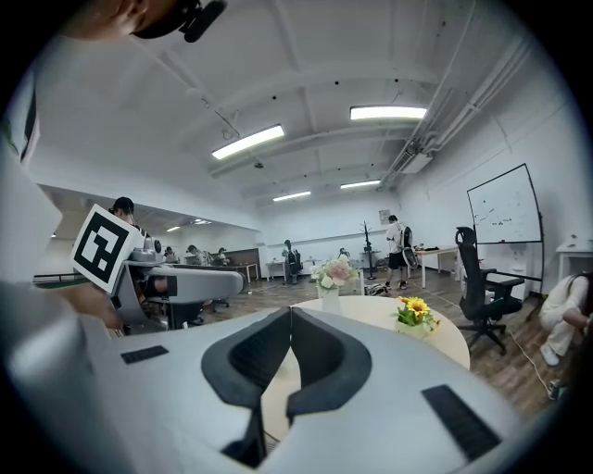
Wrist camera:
measured depth of point <220, 189> (cm) = 360
depth margin point <200, 321> over point <373, 320> (cm) = 138
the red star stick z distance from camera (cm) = No red star stick visible
sunflower pot position in the image = <413, 314>
